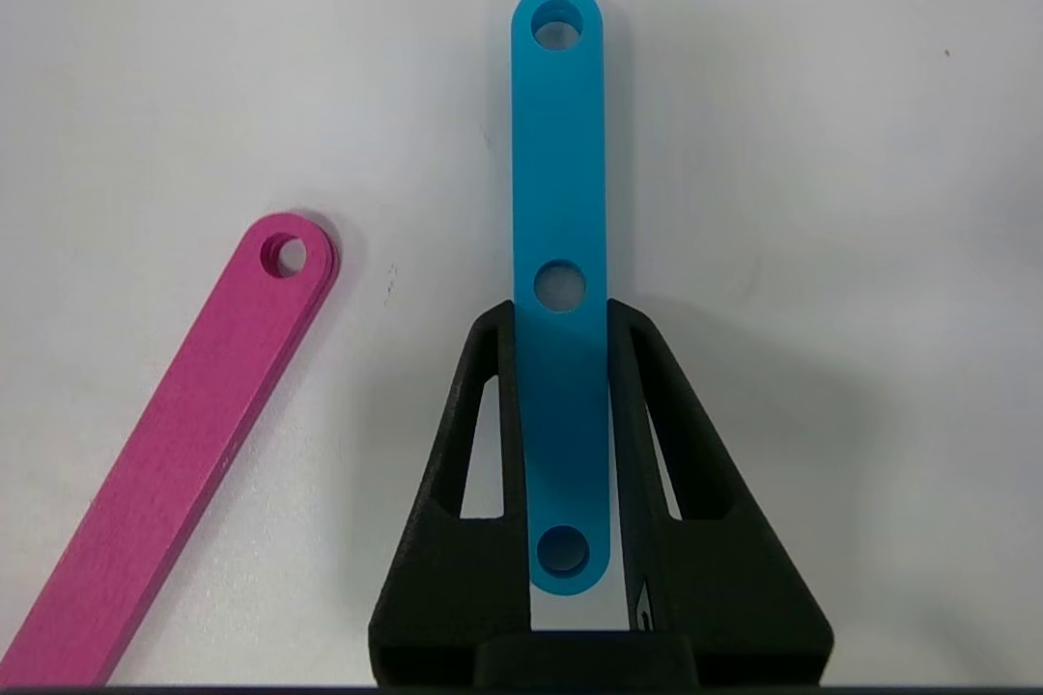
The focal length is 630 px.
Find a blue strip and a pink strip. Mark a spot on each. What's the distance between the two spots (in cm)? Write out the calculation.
Blue strip: at (555, 75), depth ~ 11.6 cm
Pink strip: at (259, 310), depth ~ 11.8 cm
Difference in the image plane ~ 7.0 cm
Depth difference = 11.8 - 11.6 = 0.2 cm
Total distance = sqrt(difference in the image plane**2 + depth difference**2) = sqrt(7.0**2 + 0.2**2) = 7.0 cm
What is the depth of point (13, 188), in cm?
12.0
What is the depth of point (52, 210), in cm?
12.0
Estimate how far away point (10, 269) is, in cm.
12.0
